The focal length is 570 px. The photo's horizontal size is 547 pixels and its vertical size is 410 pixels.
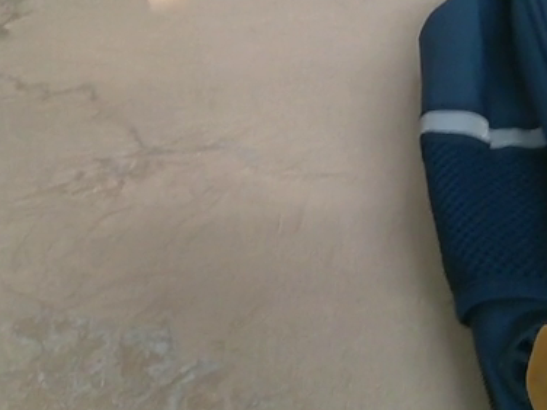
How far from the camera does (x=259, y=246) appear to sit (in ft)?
0.847

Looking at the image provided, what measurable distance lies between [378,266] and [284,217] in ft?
0.157

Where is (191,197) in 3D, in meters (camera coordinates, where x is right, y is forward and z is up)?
(-0.040, 0.276, 0.004)

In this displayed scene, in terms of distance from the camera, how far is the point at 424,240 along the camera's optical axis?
0.829 ft

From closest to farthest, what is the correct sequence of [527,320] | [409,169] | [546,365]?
[546,365]
[527,320]
[409,169]

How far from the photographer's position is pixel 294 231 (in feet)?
0.856

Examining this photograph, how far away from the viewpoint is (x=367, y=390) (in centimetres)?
22.2

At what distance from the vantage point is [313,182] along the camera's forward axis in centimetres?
27.4

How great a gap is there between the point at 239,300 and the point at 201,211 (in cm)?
4.9

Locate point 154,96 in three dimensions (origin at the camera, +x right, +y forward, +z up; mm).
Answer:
(-67, 314, 61)

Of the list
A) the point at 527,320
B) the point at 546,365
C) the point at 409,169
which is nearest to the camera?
the point at 546,365

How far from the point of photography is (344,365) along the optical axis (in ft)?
0.748

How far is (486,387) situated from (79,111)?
24.3cm

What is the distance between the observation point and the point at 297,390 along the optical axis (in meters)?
0.224

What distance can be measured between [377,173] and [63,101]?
18.3cm

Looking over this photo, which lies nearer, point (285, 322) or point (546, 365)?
point (546, 365)

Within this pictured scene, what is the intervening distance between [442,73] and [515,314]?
0.110 metres

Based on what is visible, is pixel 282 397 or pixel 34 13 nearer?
pixel 282 397

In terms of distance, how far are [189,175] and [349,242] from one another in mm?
86

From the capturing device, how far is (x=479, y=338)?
0.205 metres

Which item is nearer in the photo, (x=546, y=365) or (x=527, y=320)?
(x=546, y=365)

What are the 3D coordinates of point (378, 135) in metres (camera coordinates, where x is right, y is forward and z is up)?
(0.052, 0.285, 0.035)

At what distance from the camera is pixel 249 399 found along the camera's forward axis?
8.82 inches
